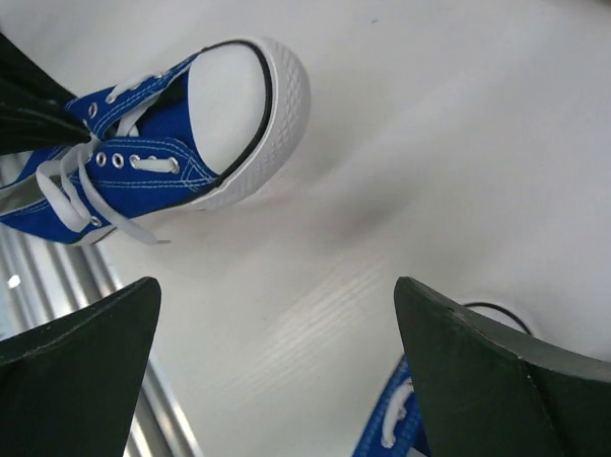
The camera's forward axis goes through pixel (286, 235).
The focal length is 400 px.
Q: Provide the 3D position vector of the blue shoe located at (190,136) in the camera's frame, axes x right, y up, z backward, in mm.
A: (-50, 52, -207)
